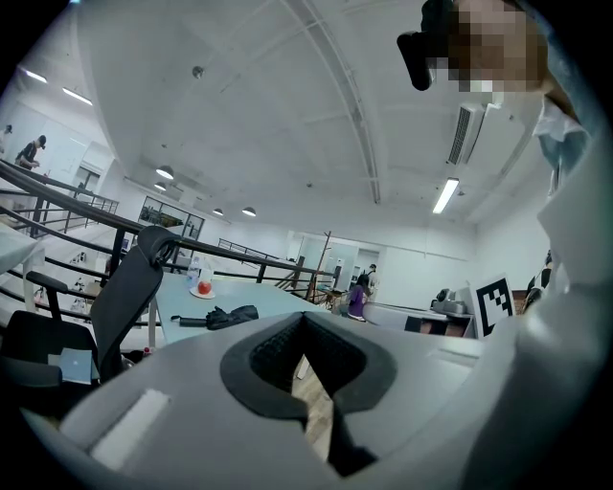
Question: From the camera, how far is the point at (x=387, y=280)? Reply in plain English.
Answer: Roughly 3.73 m from the viewpoint.

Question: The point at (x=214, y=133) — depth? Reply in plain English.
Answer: 2.72 m from the camera.

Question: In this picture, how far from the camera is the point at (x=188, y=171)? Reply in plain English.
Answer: 4.28 m.

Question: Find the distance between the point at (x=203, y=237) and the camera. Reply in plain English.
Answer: Maybe 5.32 m.

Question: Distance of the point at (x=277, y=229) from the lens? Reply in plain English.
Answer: Roughly 5.29 m.

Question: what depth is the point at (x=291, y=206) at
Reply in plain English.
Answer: The camera is 5.28 m from the point at (x=291, y=206).

